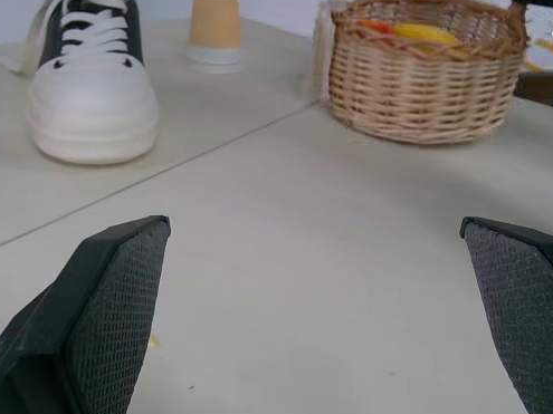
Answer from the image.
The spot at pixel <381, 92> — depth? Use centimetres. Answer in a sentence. The estimated depth of the spot at pixel <381, 92> from the camera is 41.2 centimetres.
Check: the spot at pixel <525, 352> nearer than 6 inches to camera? yes
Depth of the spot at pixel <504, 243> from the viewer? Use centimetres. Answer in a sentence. The spot at pixel <504, 243> has a depth from the camera of 8.6 centimetres.
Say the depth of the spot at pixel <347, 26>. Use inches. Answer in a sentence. Seen from the camera, the spot at pixel <347, 26> lies at a depth of 16.3 inches.
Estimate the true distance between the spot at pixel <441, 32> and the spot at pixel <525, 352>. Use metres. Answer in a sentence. The actual distance between the spot at pixel <441, 32> and the spot at pixel <525, 352> is close to 0.493 metres.
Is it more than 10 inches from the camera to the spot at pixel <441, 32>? yes
